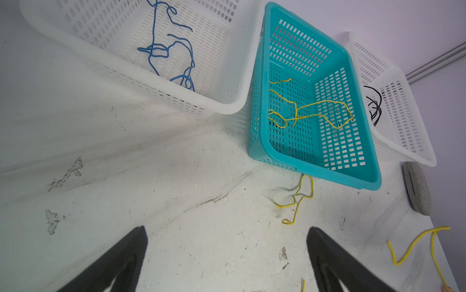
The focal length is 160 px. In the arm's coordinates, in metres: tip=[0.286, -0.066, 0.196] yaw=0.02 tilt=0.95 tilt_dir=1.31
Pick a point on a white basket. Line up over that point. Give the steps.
White basket: at (104, 28)
Spot straight below the gripper: (183, 231)
Error right in the image ≈ -0.163 m
Error up in the image ≈ 0.276 m
Image right, in the arm's axes = (cos(yaw), sin(yaw)) = (cos(0.02), sin(0.02)) = (1.000, 0.020)
Image up, in the arm's axes = (-sin(yaw), cos(yaw)) = (-0.020, 1.000)
Move = error right × image right + error up × image up = -0.163 × (1.000, 0.020) + 0.276 × (-0.020, 1.000) = (-0.169, 0.273) m
Target = tip + move = (0.286, -0.066) + (-0.169, 0.273) = (0.117, 0.207) m
Length of the move = √((-0.169)² + 0.273²) = 0.321 m
Lined up already (within 0.02 m)? 0.321 ≥ 0.02, so no
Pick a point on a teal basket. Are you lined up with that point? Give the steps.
Teal basket: at (313, 149)
Spot straight below the gripper: (183, 231)
Error right in the image ≈ 0.296 m
Error up in the image ≈ 0.165 m
Image right, in the arm's axes = (cos(yaw), sin(yaw)) = (cos(0.02), sin(0.02)) = (1.000, 0.020)
Image up, in the arm's axes = (-sin(yaw), cos(yaw)) = (-0.020, 1.000)
Move = error right × image right + error up × image up = 0.296 × (1.000, 0.020) + 0.165 × (-0.020, 1.000) = (0.293, 0.171) m
Target = tip + move = (0.286, -0.066) + (0.293, 0.171) = (0.579, 0.105) m
Length of the move = √(0.293² + 0.171²) = 0.339 m
Lined up (within 0.02 m)? 0.339 ≥ 0.02, so no
